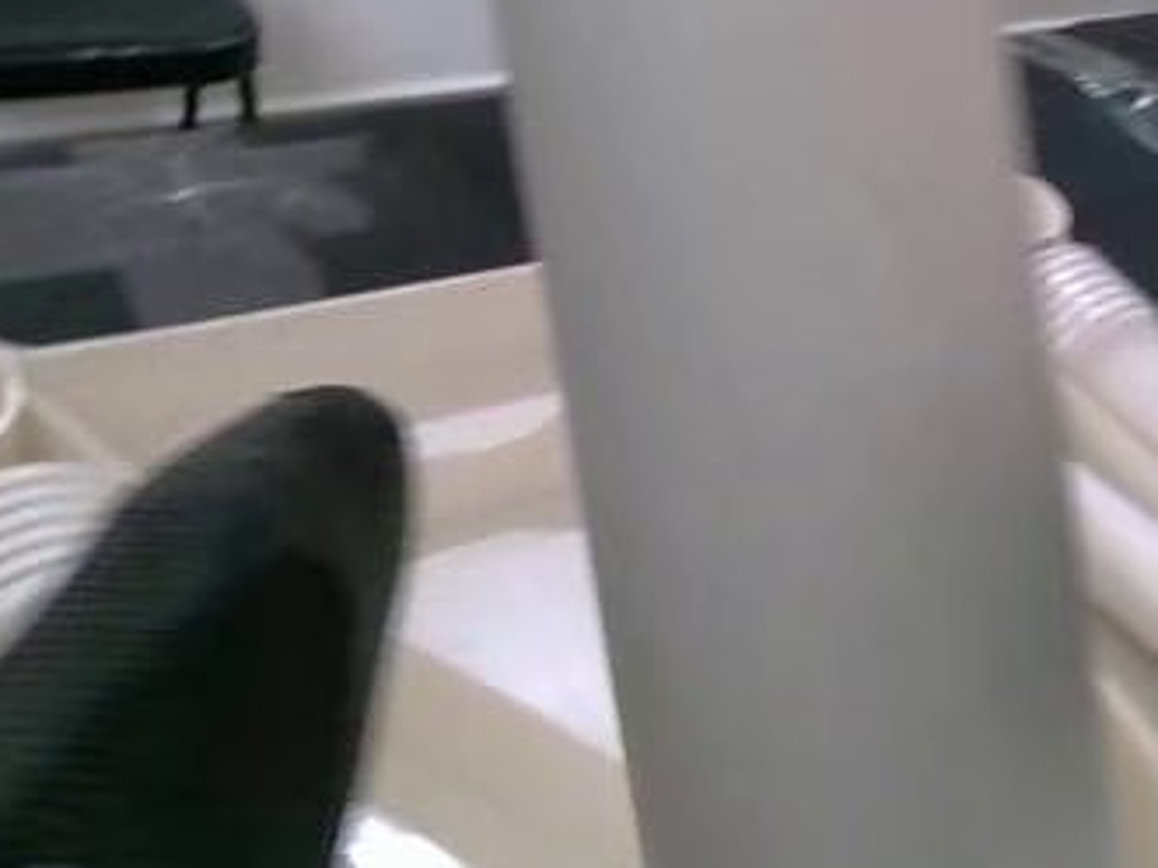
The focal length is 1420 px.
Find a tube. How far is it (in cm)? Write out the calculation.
Location: (746, 330)
Opposite edges: (553, 331), (1023, 254)
Apparent size = √((1023 - 553)² + (331 - 254)²) = 476 px
Actual size ≈ 3.3 cm
Depth = focal length · actual size / apparent size = 1420 · 3.3 / 476 = 9.8 cm
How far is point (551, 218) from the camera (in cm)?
9.9
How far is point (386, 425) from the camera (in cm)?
10.3
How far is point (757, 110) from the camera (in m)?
0.090
